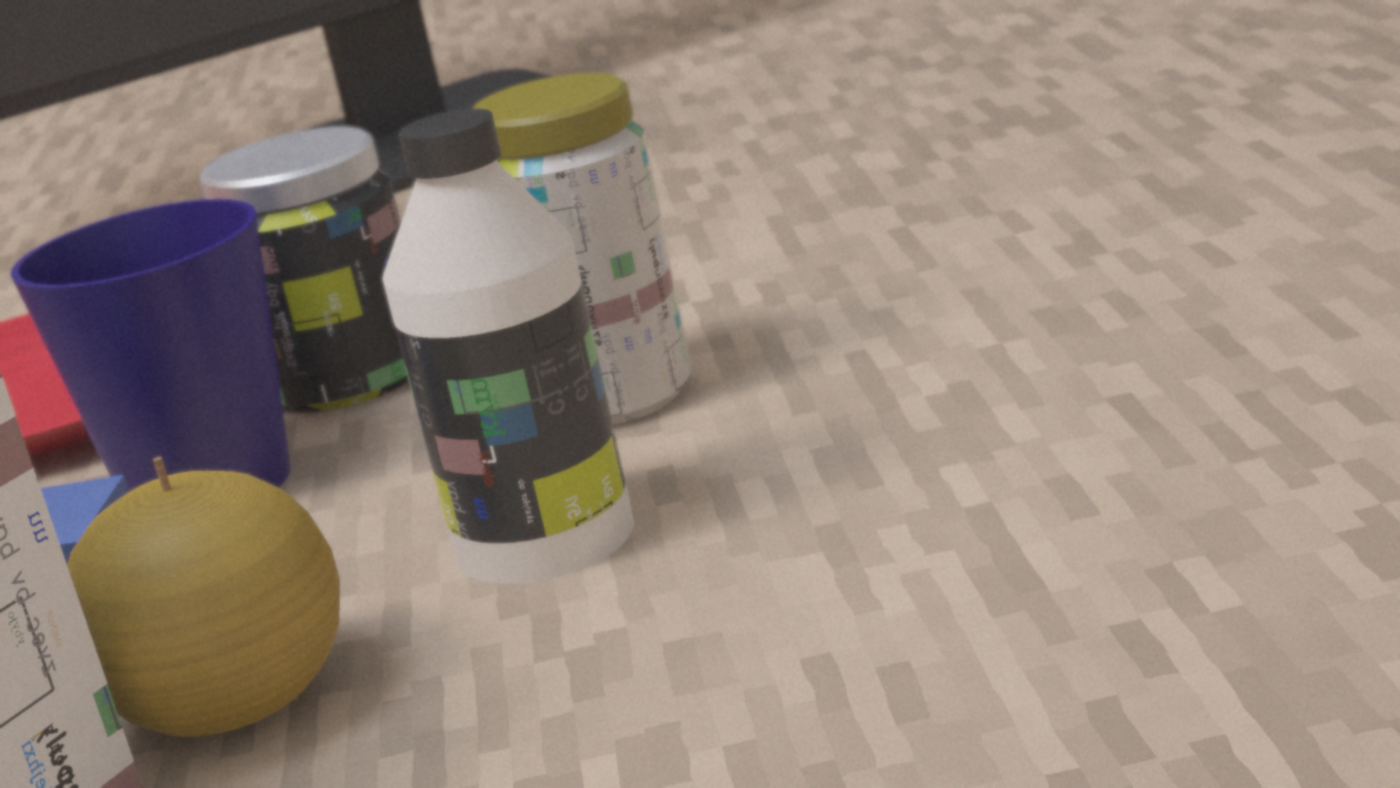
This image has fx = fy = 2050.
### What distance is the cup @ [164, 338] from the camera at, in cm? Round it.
Maybe 73 cm.

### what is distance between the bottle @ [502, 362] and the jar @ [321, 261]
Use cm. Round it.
I'd say 20 cm.

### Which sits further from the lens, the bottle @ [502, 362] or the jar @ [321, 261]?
That would be the jar.

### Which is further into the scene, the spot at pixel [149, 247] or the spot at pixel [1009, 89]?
The spot at pixel [1009, 89] is the more distant one.

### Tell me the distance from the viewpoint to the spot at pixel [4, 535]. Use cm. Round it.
Its depth is about 54 cm.

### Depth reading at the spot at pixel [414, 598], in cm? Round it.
Close to 67 cm.

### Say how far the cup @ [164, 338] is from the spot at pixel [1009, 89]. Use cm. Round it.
My estimate is 54 cm.

